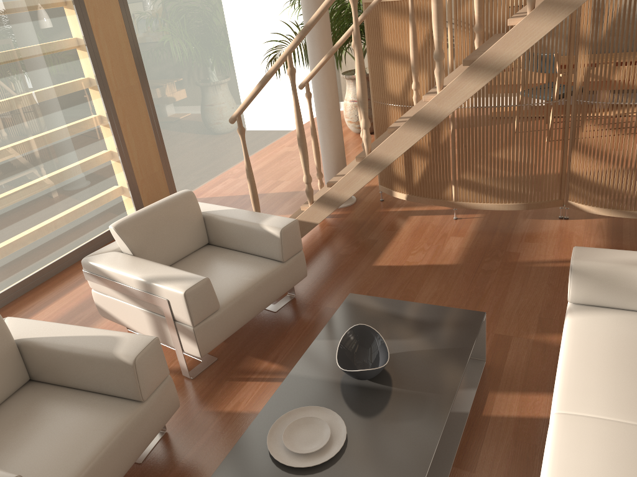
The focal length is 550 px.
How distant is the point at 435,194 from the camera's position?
13.9 feet

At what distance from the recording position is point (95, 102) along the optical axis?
448 centimetres

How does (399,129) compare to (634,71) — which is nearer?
(399,129)

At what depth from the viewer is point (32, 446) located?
204 centimetres

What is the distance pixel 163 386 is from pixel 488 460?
1361 millimetres

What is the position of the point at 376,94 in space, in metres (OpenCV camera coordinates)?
(0.45, -1.12, 4.31)

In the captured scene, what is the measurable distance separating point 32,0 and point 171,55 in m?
1.45

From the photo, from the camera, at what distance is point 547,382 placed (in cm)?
254

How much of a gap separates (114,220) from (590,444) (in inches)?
161

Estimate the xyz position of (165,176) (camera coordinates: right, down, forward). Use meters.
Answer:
(-1.46, -0.60, 5.27)

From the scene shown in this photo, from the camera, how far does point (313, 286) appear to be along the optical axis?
3607 mm

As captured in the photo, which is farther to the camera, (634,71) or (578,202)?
(634,71)

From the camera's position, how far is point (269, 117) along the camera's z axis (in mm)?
6833

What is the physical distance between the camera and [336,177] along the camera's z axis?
136 inches

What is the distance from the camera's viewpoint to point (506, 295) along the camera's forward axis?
322 centimetres

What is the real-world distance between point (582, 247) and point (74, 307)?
3.16 m

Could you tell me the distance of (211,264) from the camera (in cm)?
319

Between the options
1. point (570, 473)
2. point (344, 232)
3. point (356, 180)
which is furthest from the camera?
point (344, 232)

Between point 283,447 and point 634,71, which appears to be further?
point 634,71

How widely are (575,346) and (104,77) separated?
4.05 metres

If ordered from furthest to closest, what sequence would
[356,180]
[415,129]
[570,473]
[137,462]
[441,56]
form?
1. [356,180]
2. [415,129]
3. [441,56]
4. [137,462]
5. [570,473]

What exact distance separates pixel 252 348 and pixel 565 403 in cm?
169

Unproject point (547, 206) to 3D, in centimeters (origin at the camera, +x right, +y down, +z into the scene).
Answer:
(164, -23, 396)
